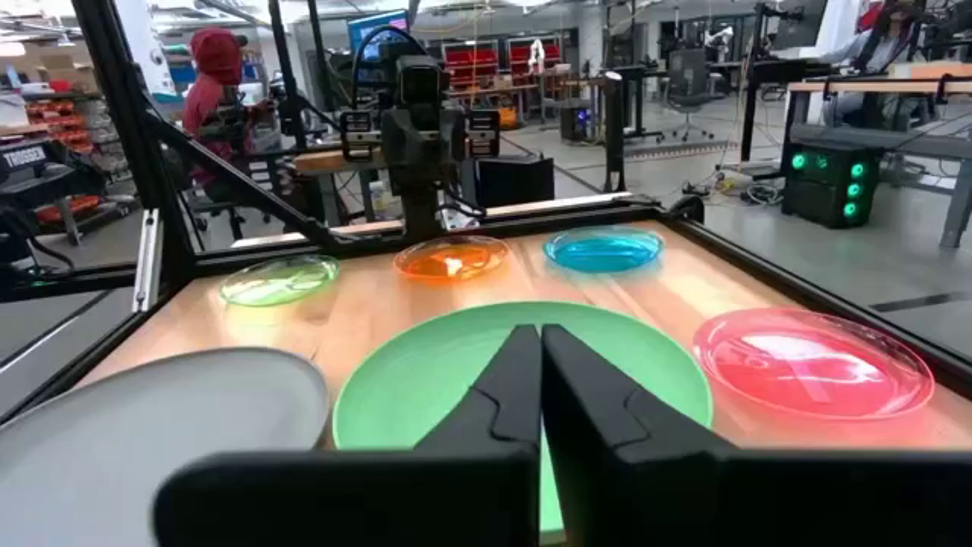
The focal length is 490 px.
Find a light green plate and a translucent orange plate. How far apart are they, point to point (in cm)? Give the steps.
Light green plate: at (410, 382), depth ≈ 40.5 cm
Translucent orange plate: at (450, 259), depth ≈ 67.1 cm
Offset in the image plane ≈ 11.0 cm
Depth offset = 67.1 − 40.5 = 26.6 cm
Straight-line distance = √(offset in the image plane² + depth offset²) = √(11.0² + 26.6²) = 28.8 cm
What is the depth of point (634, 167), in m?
4.550
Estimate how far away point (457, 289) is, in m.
0.589
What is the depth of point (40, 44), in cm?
363.2
